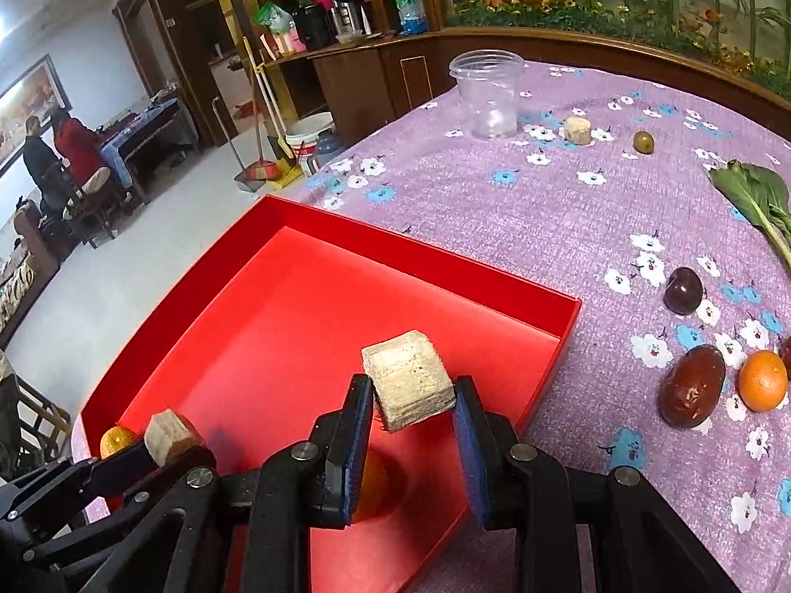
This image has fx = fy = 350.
Question: To pick up the pale beige block at pixel (408, 374), how wide is it across in inches?
Answer: 0.9

Question: Depth to the pale beige block at pixel (408, 374), please. (Unit: inches)
Answer: 4.3

Question: How far apart, point to point, are the tray at pixel (253, 347) and the pale beige block at pixel (408, 374) in inches?
Answer: 5.3

